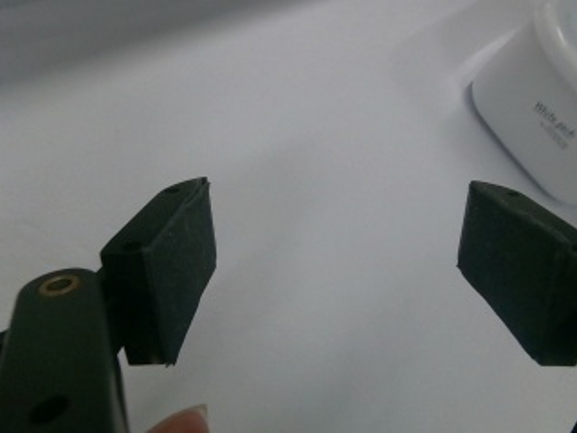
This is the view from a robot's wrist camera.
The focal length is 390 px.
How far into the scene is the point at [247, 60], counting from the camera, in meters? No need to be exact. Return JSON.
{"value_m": 0.20}
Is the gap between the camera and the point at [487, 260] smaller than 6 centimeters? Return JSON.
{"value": false}
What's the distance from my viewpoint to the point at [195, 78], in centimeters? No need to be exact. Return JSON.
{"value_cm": 19}
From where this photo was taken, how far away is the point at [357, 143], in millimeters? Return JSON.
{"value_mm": 204}
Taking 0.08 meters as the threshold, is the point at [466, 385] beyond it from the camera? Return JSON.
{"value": true}
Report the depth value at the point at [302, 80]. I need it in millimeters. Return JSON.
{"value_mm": 207}
